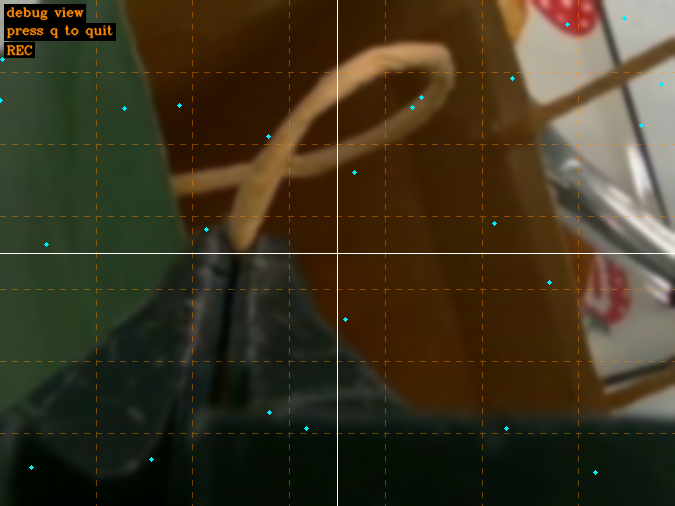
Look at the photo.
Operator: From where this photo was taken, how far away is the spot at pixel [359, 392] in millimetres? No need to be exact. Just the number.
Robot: 87
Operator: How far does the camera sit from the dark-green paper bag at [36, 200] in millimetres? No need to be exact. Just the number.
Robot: 266
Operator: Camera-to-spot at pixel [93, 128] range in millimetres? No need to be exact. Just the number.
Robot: 225
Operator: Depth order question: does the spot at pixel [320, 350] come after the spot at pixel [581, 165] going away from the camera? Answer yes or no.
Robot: No.
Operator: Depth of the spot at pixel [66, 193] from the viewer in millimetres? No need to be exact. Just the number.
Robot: 244
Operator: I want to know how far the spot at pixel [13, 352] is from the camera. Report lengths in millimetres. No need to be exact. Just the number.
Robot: 306
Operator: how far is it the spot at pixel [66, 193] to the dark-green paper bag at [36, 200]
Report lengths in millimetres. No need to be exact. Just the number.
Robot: 26
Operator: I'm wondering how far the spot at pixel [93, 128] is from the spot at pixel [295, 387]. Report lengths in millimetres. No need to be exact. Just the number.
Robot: 153
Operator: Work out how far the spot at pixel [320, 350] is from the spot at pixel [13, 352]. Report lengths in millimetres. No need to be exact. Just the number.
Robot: 232
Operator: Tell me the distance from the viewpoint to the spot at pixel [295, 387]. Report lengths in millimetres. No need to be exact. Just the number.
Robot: 88
